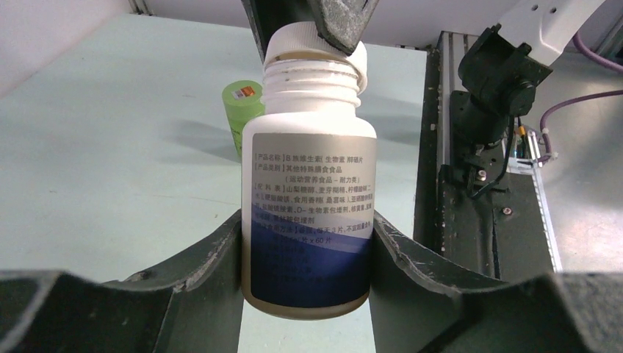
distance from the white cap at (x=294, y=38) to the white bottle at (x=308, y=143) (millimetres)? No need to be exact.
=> 36 millimeters
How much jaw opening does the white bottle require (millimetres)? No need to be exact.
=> 46 millimeters
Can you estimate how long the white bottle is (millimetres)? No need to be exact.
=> 98 millimeters
